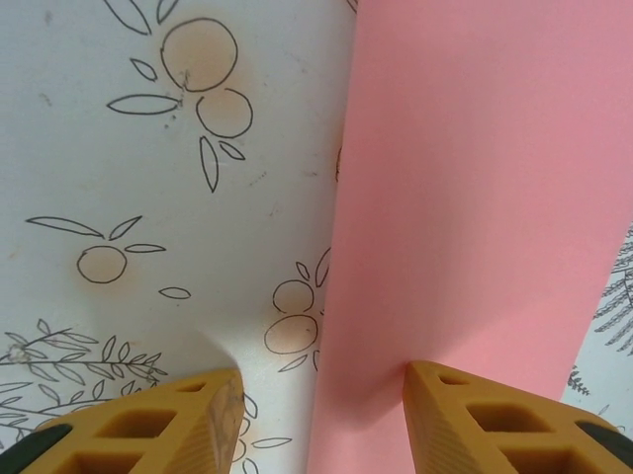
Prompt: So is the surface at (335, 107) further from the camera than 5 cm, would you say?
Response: Yes

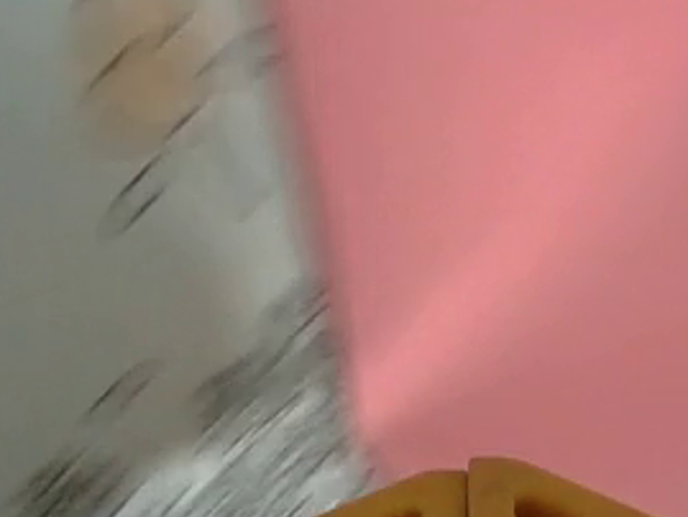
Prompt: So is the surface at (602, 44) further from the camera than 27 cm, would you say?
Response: No

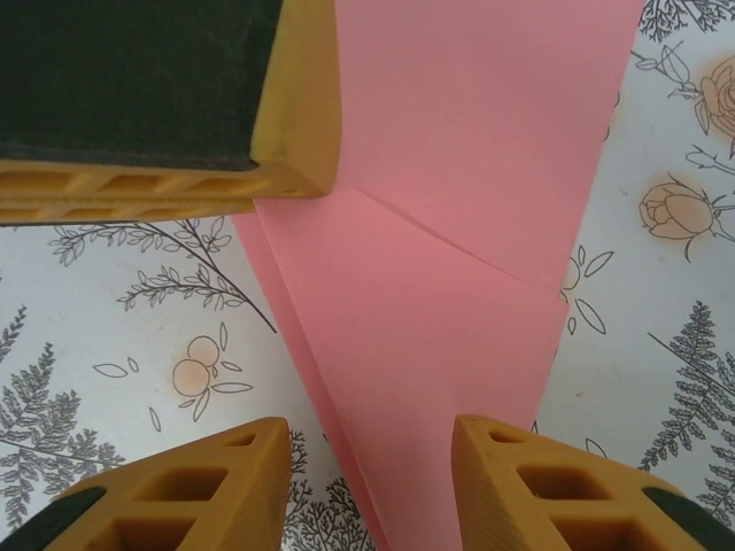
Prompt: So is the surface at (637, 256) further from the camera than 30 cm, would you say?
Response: No

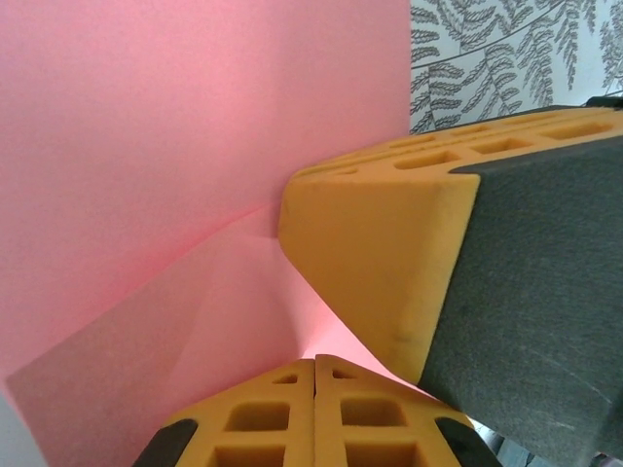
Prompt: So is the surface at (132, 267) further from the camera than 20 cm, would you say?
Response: No

